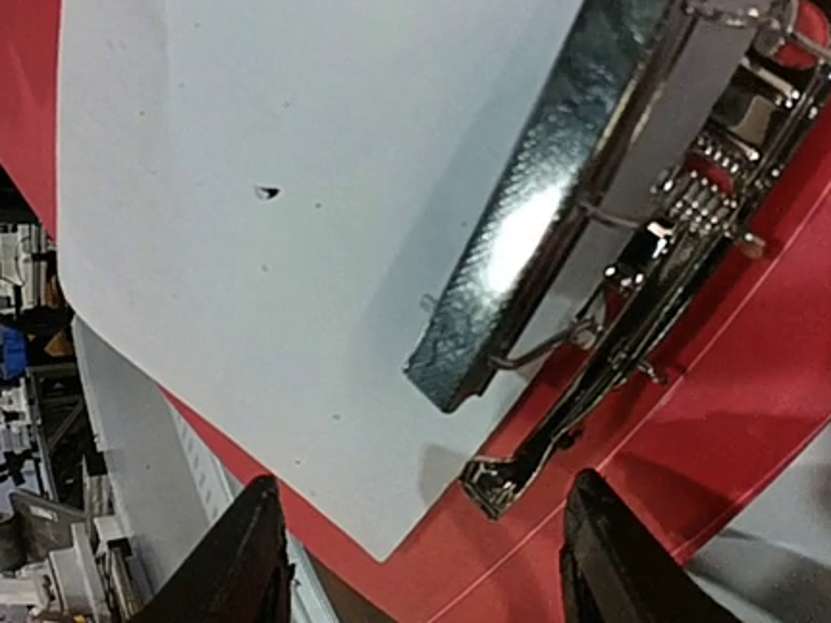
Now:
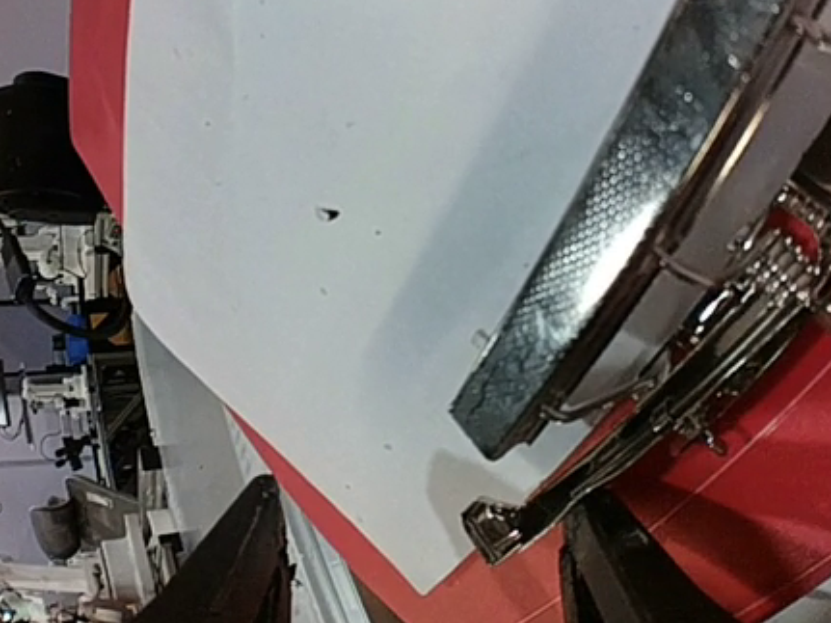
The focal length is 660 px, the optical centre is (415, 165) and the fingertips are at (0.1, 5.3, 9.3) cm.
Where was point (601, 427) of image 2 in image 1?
[547, 369]
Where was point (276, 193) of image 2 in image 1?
[214, 177]
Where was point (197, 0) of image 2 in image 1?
out of view
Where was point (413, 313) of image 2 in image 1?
[358, 282]
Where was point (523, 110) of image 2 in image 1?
[459, 84]
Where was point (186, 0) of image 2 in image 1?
out of view
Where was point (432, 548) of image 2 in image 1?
[389, 514]
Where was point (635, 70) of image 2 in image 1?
[557, 47]
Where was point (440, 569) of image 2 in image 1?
[399, 533]
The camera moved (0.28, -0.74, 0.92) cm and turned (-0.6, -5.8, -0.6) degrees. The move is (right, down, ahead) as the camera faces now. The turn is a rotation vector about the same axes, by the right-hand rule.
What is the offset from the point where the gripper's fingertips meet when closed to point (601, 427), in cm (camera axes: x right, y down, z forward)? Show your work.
Match in image 1: (547, 369)
Lens distortion: too large to triangulate
Depth by eye ≈ 8.9 cm
Right of the camera ≈ 2.7 cm
Down from the camera ≈ 3.9 cm
From the fingertips = (right, down, depth) − fingertips = (2.7, 3.9, 8.9) − (0.1, 5.3, 9.3) = (2.6, -1.4, -0.4) cm
Between the fingers? maybe
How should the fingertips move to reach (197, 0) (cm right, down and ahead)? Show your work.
Match in image 1: out of view, so can't triangulate
Depth by eye ≈ 14.1 cm
Right of the camera ≈ -5.0 cm
Down from the camera ≈ -3.7 cm
From the fingertips = (right, down, depth) − fingertips = (-5.0, -3.7, 14.1) − (0.1, 5.3, 9.3) = (-5.1, -9.0, 4.8) cm
Between the fingers? no
